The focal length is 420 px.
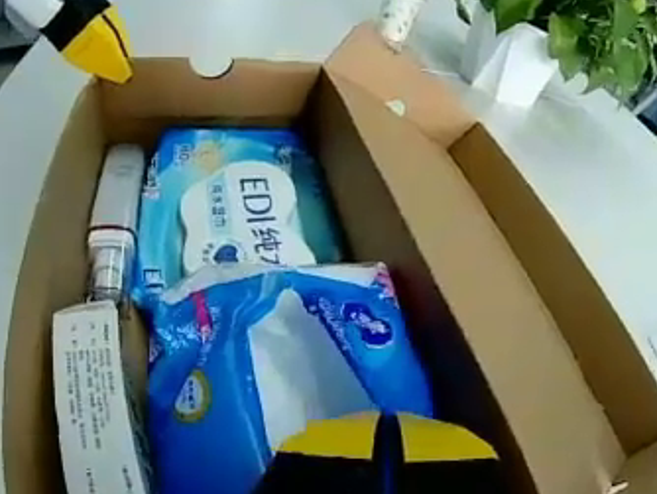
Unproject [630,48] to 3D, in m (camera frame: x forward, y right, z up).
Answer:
(0.374, 0.371, 0.247)

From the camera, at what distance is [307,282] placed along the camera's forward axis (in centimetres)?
15.4

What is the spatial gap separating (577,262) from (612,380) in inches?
3.37

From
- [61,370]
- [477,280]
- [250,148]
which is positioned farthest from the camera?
[250,148]

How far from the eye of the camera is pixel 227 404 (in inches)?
4.94

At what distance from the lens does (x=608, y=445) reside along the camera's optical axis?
184mm

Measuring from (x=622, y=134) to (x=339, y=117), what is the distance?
27.70 inches

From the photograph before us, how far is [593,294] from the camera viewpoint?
0.767 ft

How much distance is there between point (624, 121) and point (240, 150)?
2.854 feet

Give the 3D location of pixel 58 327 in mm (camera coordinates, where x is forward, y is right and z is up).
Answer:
(130, -102, -31)

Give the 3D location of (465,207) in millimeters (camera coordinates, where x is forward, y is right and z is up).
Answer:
(267, 91, 26)

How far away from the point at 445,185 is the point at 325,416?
18.8cm

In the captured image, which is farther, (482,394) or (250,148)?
(250,148)

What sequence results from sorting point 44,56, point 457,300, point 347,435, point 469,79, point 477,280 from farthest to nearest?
1. point 469,79
2. point 44,56
3. point 477,280
4. point 457,300
5. point 347,435

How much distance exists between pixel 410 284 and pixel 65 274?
0.155m

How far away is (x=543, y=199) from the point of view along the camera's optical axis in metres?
0.386

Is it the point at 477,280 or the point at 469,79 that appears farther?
the point at 469,79

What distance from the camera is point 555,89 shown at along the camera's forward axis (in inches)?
26.92

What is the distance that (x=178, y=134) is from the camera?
25.3 centimetres

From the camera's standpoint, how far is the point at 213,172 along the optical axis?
252mm

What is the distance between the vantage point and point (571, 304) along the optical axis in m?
0.245

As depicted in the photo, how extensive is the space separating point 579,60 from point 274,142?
16.25 inches

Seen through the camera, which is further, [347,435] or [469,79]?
[469,79]
